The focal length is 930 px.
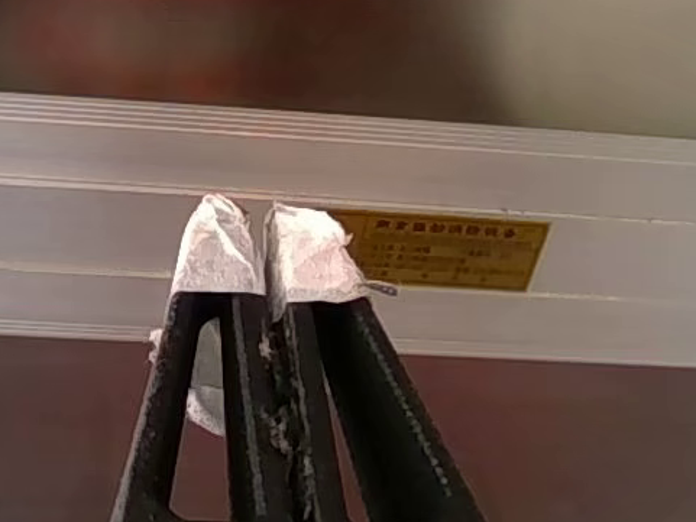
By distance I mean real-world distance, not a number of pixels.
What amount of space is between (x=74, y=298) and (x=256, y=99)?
0.369ft

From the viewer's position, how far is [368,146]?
1.128 ft

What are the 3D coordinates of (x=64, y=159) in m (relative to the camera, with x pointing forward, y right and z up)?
(0.333, -0.105, 0.038)

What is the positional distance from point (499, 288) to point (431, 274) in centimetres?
3.0

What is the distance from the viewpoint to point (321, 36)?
0.325 meters

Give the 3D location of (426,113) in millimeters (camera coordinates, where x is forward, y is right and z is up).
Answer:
(347, 27, 53)

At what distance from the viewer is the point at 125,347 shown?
0.403 meters

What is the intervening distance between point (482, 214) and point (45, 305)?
0.579 feet

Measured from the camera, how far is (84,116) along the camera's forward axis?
32.5 cm

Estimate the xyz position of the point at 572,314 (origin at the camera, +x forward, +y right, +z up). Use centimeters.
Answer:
(40.3, 9.0, -2.2)

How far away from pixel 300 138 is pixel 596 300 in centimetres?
14.5

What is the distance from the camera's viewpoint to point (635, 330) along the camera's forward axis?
416mm

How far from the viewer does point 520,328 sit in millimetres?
401

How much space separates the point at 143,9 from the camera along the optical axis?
1.013 ft

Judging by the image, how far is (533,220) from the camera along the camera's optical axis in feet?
1.220

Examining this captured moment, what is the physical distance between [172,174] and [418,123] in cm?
9.1

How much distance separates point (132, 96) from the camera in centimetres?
32.4
